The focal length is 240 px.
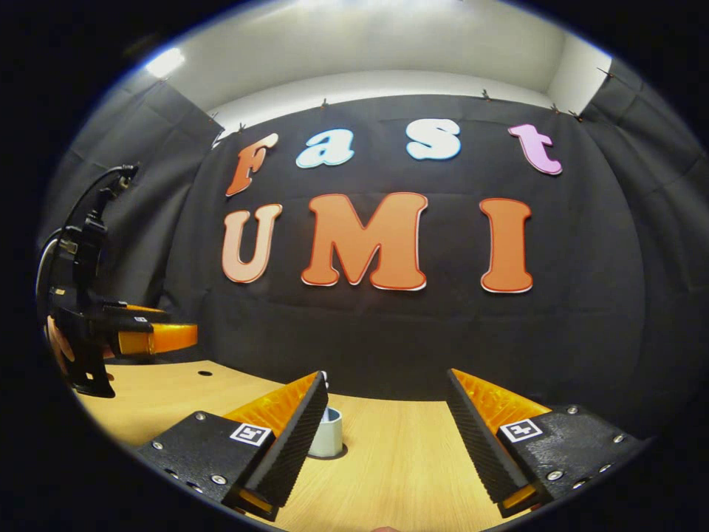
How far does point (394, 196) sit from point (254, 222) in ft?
1.687

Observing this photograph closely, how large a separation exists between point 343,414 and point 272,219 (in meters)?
0.708

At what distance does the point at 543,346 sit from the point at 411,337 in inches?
15.03

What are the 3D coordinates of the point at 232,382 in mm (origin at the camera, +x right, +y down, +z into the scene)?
(-385, 390, 569)

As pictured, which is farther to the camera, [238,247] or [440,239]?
[238,247]

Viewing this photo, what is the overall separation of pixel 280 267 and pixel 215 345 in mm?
467

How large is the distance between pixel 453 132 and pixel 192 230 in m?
1.154

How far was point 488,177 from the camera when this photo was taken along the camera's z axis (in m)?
0.570

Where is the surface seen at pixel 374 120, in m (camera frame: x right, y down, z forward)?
(0.054, -0.627, 0.738)

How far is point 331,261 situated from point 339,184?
0.923ft

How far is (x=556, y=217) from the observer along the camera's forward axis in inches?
19.24

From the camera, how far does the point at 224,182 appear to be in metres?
0.944

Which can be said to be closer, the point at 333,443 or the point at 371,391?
the point at 333,443

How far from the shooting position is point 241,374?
664 mm

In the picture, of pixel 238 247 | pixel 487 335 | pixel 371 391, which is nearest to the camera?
pixel 487 335

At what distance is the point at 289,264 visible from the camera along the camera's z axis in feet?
2.367

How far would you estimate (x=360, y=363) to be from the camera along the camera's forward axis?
0.606 metres

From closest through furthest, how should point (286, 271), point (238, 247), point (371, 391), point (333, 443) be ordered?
point (333, 443) < point (371, 391) < point (286, 271) < point (238, 247)

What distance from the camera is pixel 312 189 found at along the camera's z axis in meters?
0.742

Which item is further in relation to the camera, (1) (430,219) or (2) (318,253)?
(2) (318,253)

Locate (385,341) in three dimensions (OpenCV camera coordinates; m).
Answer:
(0.078, 0.227, 0.594)

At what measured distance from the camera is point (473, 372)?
0.511 m

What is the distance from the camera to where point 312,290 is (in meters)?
0.684
